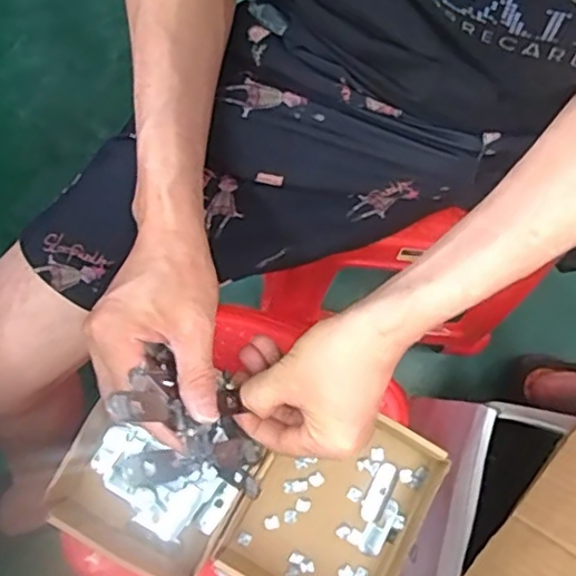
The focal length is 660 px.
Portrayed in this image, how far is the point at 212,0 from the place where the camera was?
436 millimetres

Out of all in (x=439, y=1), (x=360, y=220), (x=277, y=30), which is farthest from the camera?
(x=360, y=220)

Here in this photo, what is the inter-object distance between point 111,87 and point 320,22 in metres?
0.75

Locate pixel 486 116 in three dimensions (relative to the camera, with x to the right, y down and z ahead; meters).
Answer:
(0.138, -0.120, 0.454)

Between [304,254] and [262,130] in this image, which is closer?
[262,130]

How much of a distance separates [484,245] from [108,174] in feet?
0.99

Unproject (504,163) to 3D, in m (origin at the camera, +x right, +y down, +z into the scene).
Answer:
(0.157, -0.091, 0.473)

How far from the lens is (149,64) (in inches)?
16.76

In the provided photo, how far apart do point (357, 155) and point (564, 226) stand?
0.18 m

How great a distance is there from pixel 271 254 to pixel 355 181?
4.12 inches

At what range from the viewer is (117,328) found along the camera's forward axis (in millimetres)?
399

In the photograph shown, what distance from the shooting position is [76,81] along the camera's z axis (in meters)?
1.13

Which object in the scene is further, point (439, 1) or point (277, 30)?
point (277, 30)

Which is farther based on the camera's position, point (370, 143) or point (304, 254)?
point (304, 254)

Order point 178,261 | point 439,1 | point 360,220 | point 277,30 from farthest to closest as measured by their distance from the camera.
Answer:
point 360,220, point 277,30, point 178,261, point 439,1

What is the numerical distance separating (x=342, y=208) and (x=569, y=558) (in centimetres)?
31.0

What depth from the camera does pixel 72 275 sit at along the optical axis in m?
0.52

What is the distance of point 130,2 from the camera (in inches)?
16.55

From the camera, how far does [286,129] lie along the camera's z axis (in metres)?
0.50

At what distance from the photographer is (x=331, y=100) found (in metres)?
0.48

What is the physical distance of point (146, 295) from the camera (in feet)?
1.33

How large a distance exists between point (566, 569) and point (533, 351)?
588 mm

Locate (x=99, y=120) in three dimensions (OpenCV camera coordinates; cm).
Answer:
(-32.3, -28.8, 112.0)
